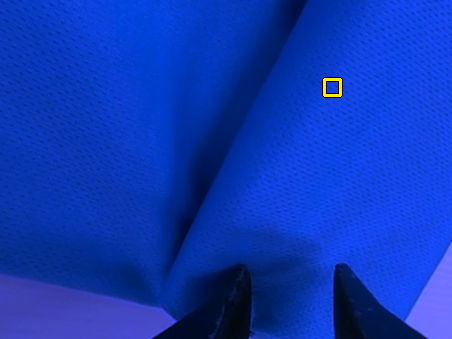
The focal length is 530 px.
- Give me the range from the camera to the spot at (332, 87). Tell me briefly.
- It's 13 centimeters away.
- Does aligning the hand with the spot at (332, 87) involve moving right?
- Yep.
